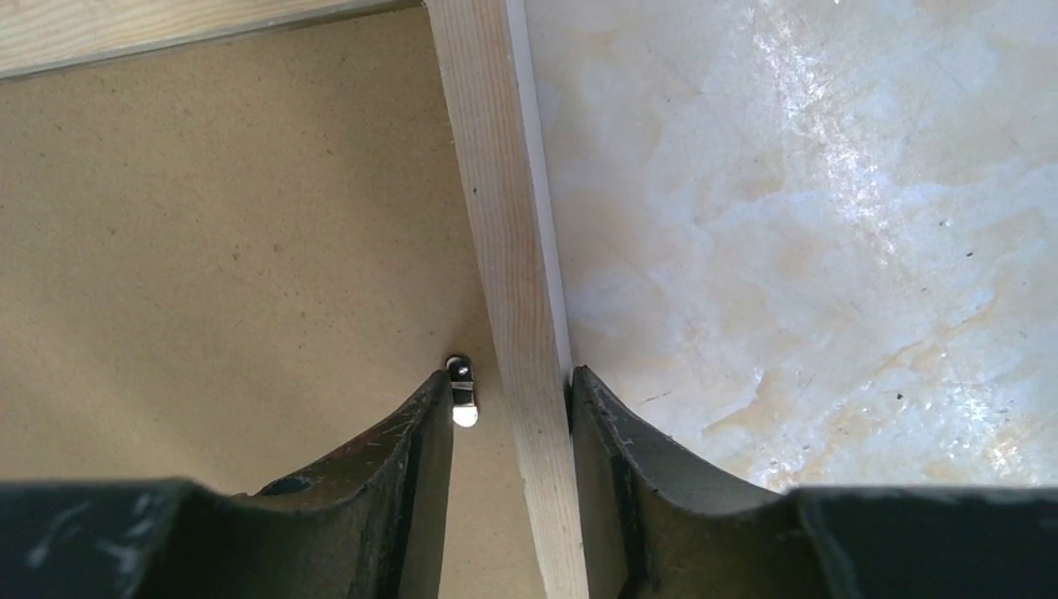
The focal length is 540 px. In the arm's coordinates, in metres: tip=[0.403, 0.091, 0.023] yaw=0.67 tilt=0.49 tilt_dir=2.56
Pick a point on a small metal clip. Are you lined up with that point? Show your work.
Small metal clip: pixel (468, 421)
Spot straight below the gripper: (515, 377)
Offset right in the picture ≈ -0.014 m
Offset up in the picture ≈ -0.017 m
Picture right, in the arm's axes = (cos(yaw), sin(yaw)) = (cos(0.67), sin(0.67)) = (0.784, 0.621)
Picture up, in the arm's axes = (-sin(yaw), cos(yaw)) = (-0.621, 0.784)
Move = offset right × picture right + offset up × picture up = -0.014 × (0.784, 0.621) + (-0.017) × (-0.621, 0.784) = (0.000, -0.022) m
Target = tip + move = (0.403, 0.091) + (0.000, -0.022) = (0.403, 0.069) m
Length of the move = √(0.000² + (-0.022)²) = 0.022 m
Lined up (within 0.02 m)? 0.022 ≥ 0.02, so no
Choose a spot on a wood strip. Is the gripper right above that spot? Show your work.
Wood strip: pixel (479, 25)
Spot straight below the gripper: (515, 377)
Offset right in the picture ≈ -0.004 m
Offset up in the picture ≈ 0.086 m
Picture right, in the arm's axes = (cos(yaw), sin(yaw)) = (cos(0.67), sin(0.67)) = (0.784, 0.621)
Picture up, in the arm's axes = (-sin(yaw), cos(yaw)) = (-0.621, 0.784)
Move = offset right × picture right + offset up × picture up = -0.004 × (0.784, 0.621) + 0.086 × (-0.621, 0.784) = (-0.057, 0.065) m
Target = tip + move = (0.403, 0.091) + (-0.057, 0.065) = (0.346, 0.156) m
Length of the move = √((-0.057)² + 0.065²) = 0.086 m
Lined up (within 0.02 m)? 0.086 ≥ 0.02, so no
